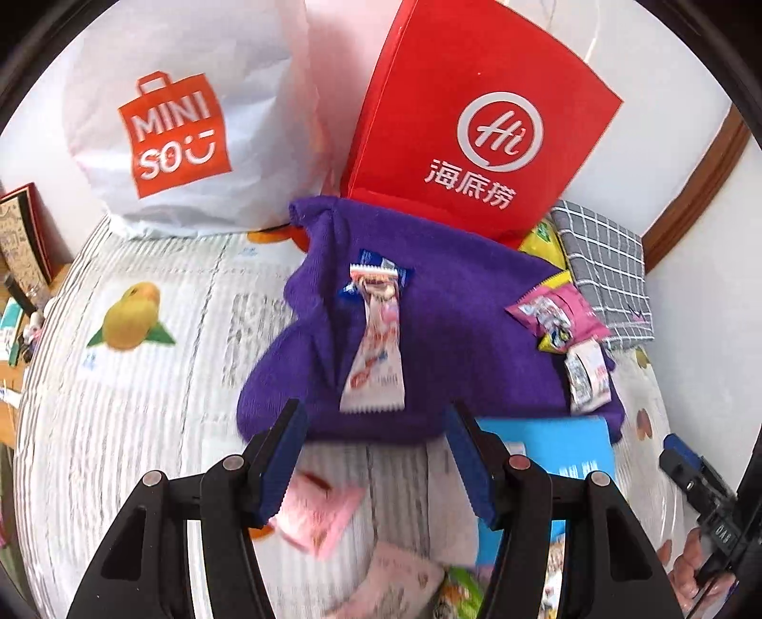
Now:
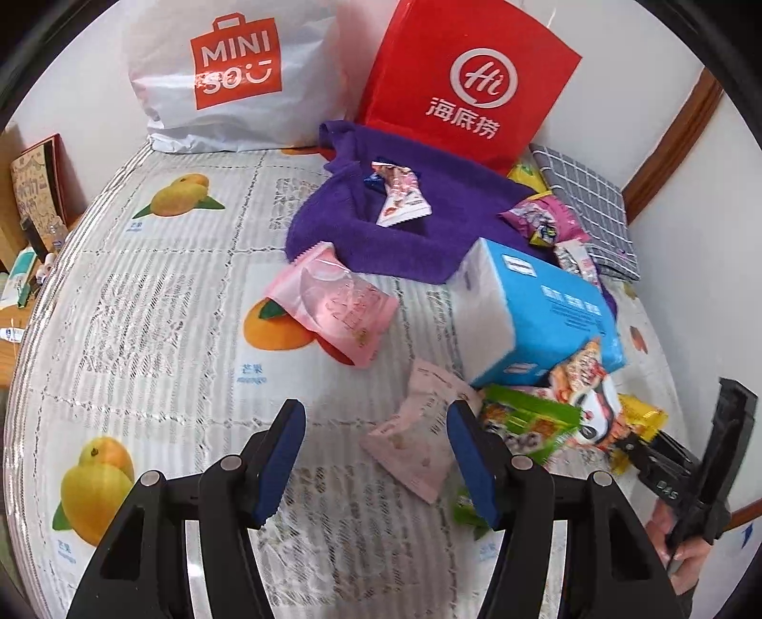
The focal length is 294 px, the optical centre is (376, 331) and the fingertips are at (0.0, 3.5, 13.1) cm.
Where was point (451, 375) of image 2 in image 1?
[415, 556]
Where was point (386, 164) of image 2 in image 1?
[368, 269]
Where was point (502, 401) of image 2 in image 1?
[461, 581]
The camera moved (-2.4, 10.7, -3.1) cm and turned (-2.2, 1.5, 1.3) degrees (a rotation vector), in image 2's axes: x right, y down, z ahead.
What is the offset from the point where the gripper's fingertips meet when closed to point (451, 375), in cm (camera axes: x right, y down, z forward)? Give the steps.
Match in image 1: (415, 556)
Lens distortion: too large to triangulate
Estimated depth ≈ 17.7 cm
Right of the camera ≈ 4.7 cm
Down from the camera ≈ 2.8 cm
From the fingertips = (right, down, depth) − fingertips = (4.7, 2.8, 17.7) − (0.0, 3.5, 13.1) = (4.7, -0.7, 4.6) cm
If I closed now, would that point be between the fingertips? no
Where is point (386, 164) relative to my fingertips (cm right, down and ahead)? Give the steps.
Match in image 1: (368, 269)
Lens distortion: too large to triangulate
Estimated depth ≈ 24.9 cm
Right of the camera ≈ 1.0 cm
Down from the camera ≈ -16.0 cm
From the fingertips = (right, down, depth) − fingertips = (1.0, -16.0, 24.9) − (0.0, 3.5, 13.1) = (1.0, -19.5, 11.8) cm
If I closed now, would that point be between the fingertips? no
